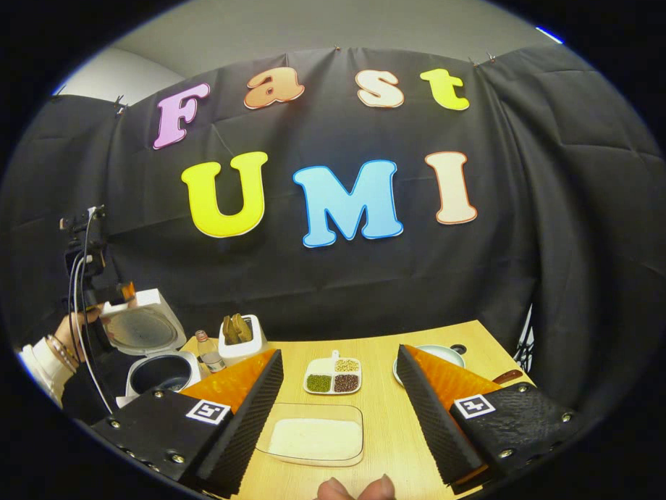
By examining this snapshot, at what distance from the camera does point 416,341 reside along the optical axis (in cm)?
68.1

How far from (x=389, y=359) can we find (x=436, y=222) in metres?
0.544

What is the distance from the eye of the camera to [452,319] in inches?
32.40

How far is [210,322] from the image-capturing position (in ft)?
2.670

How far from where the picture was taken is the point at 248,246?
0.756m

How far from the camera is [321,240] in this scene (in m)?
0.758

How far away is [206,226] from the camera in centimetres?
72.6

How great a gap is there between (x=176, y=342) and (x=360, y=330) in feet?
2.107

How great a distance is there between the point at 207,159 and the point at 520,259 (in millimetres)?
1280

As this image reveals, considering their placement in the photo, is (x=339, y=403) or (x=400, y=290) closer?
(x=339, y=403)

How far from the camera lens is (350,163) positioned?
71.6 cm

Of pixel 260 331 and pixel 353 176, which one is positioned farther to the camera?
pixel 353 176

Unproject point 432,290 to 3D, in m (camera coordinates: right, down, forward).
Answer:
(0.373, 0.172, 0.800)

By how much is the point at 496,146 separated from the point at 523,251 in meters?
0.501

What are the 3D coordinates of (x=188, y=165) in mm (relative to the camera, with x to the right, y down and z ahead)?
(-535, -359, 685)

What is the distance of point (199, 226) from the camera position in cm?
72.4

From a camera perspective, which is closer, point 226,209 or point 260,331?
point 260,331
